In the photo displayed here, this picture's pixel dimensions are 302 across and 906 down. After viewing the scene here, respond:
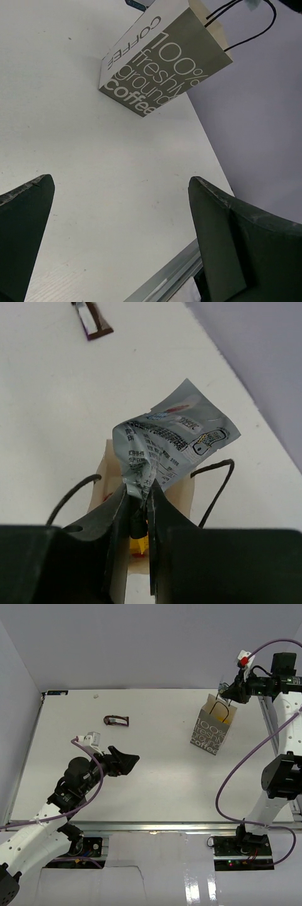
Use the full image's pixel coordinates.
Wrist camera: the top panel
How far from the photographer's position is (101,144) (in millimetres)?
443

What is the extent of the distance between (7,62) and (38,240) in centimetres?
34.7

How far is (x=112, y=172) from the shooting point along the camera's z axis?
0.44m

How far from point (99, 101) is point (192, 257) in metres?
0.37

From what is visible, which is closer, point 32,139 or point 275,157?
point 32,139

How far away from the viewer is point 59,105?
0.41 meters

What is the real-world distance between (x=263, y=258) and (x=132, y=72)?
0.43m

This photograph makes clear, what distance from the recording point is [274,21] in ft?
2.21

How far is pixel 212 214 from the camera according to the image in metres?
0.11

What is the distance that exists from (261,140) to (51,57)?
60.4 centimetres

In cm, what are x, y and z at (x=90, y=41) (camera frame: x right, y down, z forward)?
(-13.4, -24.1, 53.5)

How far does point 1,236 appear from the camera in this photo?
0.285 feet

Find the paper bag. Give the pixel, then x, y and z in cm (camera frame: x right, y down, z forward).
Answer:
(162,69), at (1.9, -14.9, 45.5)

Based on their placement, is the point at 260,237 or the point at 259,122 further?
the point at 259,122

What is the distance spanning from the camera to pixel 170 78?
47.3 centimetres

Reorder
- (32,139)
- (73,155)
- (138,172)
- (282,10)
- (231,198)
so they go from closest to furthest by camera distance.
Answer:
1. (231,198)
2. (32,139)
3. (73,155)
4. (138,172)
5. (282,10)

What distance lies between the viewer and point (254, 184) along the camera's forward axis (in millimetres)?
776

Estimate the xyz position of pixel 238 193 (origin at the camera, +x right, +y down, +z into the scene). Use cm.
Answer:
(27.6, 13.3, 80.7)
